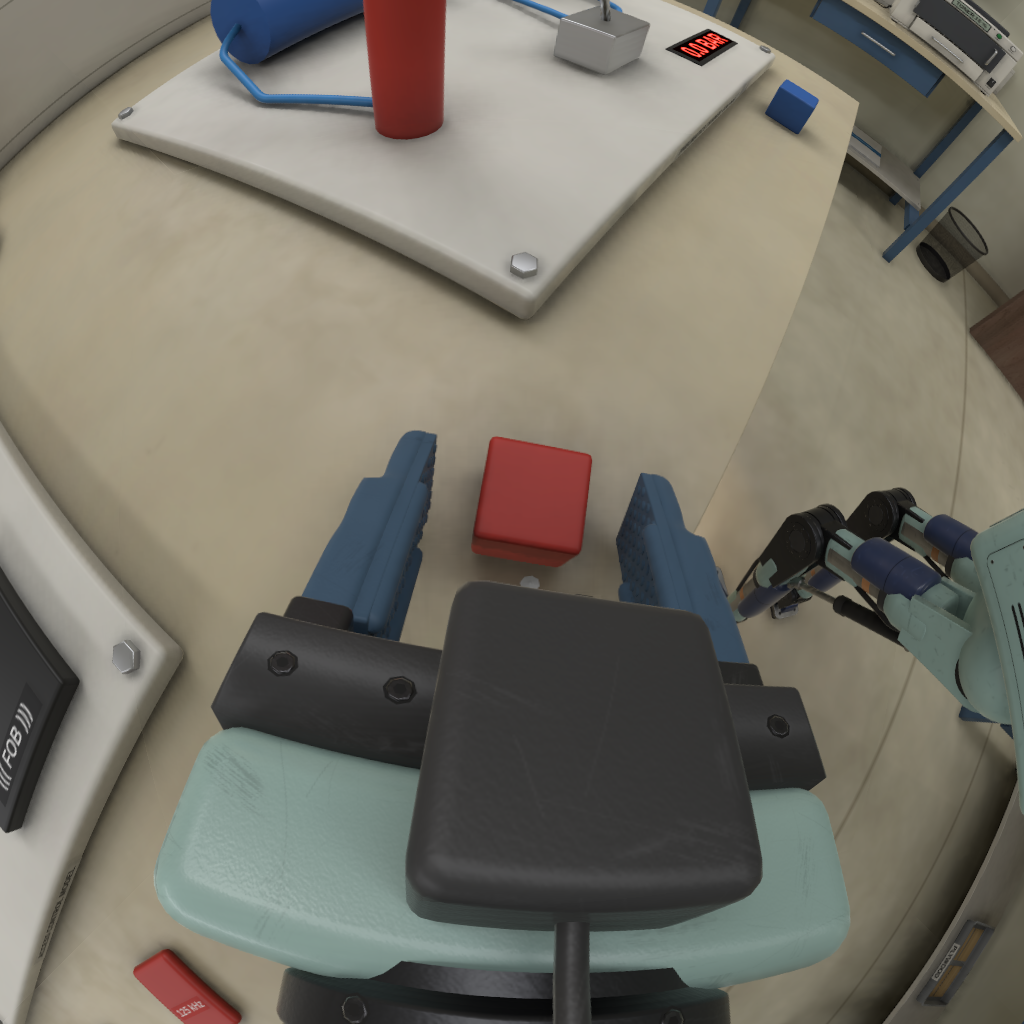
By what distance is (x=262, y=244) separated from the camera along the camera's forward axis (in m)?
0.195

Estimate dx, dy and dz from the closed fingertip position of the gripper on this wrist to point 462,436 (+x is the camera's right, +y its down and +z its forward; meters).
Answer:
(-0.025, -0.020, 0.023)

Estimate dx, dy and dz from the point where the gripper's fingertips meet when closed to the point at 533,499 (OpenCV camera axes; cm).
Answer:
(0.0, 0.4, -1.3)

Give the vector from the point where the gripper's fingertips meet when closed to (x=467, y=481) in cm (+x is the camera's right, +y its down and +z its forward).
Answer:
(-2.2, -0.4, 1.9)

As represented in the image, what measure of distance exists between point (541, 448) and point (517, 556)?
0.036 m

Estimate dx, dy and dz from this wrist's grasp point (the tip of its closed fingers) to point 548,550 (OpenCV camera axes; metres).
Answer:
(0.004, 0.018, -0.014)

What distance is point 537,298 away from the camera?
0.182 meters

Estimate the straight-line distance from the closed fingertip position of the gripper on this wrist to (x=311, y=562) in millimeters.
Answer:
81

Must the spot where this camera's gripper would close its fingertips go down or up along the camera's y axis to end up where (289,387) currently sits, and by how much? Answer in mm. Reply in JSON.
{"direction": "up", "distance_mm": 42}

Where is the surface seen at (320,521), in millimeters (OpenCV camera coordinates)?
(-68, 3, 169)

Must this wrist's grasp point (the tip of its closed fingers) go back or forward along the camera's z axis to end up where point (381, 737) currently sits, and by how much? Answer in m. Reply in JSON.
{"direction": "back", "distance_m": 0.098}

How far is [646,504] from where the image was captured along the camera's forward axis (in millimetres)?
139

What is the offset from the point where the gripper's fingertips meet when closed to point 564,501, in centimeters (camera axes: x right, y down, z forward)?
(0.9, 0.4, -1.2)

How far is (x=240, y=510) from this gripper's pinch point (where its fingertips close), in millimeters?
107

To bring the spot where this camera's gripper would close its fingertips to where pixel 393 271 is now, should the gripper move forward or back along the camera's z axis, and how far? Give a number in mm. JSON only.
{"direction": "forward", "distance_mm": 38}

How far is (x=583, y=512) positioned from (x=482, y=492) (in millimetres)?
30

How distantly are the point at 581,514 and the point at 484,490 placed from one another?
0.096ft

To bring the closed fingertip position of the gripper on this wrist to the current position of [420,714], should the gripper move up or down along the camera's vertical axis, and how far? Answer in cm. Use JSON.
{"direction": "down", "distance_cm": 3.5}

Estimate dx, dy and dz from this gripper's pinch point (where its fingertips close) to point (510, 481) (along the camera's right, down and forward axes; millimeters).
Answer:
(-7, -2, -13)

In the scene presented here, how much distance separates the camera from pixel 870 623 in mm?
566
